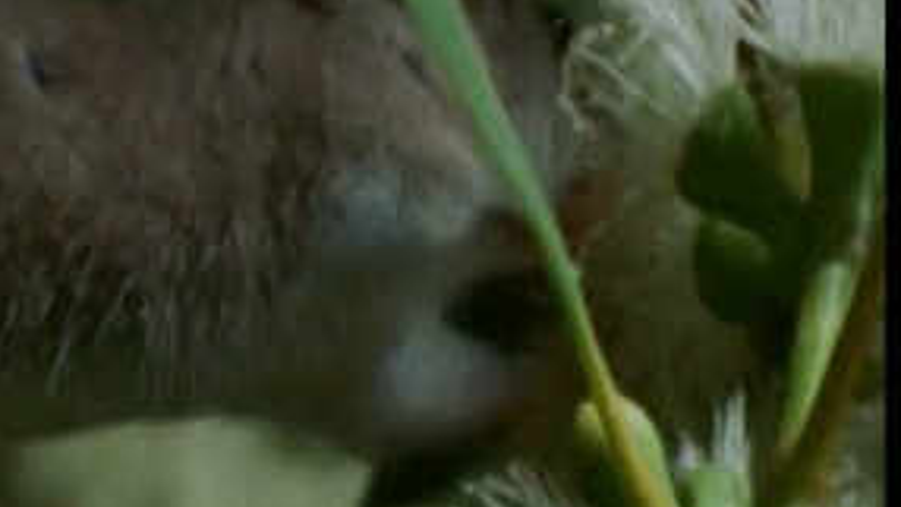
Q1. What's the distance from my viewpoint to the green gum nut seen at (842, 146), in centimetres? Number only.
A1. 23.6

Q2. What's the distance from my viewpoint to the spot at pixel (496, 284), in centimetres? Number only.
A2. 25.4

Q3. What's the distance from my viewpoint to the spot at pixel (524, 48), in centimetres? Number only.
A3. 25.5

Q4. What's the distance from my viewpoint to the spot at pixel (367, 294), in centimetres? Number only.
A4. 25.6

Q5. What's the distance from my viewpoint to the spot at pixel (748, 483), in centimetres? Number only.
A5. 23.5

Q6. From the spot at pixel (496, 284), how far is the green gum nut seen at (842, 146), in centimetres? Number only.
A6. 2.8

